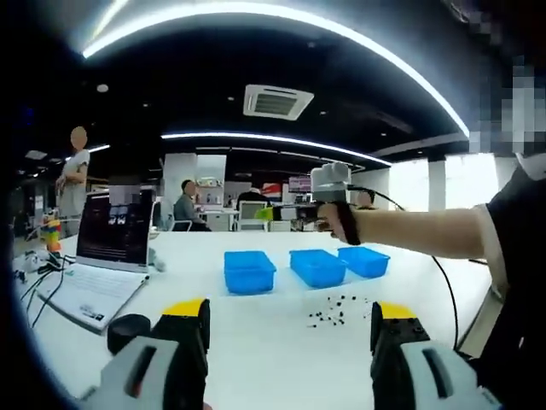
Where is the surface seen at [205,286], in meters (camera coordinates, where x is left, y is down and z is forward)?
(0.195, 0.160, 0.385)

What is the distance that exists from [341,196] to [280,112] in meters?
2.796

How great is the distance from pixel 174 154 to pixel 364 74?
502.0cm

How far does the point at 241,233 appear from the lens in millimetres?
1124

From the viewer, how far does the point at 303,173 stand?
5151 millimetres

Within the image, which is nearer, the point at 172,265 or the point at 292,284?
the point at 292,284

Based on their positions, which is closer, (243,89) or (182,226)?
(243,89)

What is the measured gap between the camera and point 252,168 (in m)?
4.983

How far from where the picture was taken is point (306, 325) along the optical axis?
0.271 meters

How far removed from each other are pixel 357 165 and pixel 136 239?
5496mm

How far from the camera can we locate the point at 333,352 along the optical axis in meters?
0.200

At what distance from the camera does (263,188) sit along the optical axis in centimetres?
506.7

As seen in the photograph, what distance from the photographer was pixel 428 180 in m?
3.398

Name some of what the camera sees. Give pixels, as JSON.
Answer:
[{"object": "open silver laptop", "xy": [113, 237]}]

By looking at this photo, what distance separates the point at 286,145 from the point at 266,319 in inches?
181.75

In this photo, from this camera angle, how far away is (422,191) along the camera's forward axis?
140.51 inches

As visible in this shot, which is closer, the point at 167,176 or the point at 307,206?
the point at 307,206

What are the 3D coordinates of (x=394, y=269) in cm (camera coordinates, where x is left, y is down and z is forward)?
(-38.1, 17.1, 53.2)
